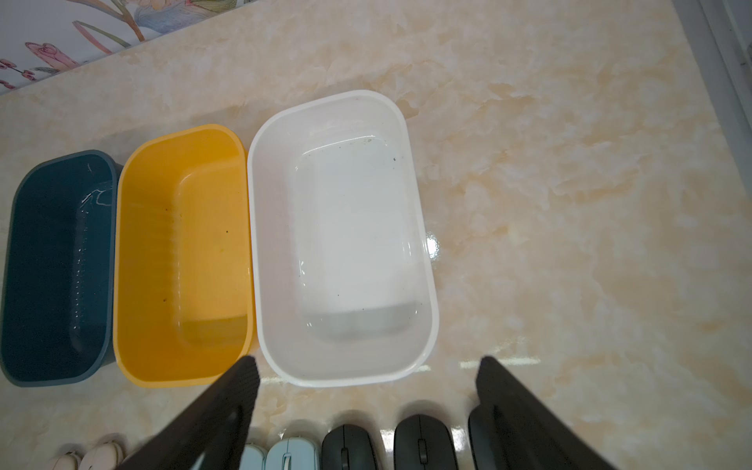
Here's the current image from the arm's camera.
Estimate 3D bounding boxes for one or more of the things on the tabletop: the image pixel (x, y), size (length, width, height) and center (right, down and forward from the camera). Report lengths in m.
1. white plastic bin: [345, 294]; [0.245, 0.164, 0.063]; [-0.035, -0.002, 0.271] m

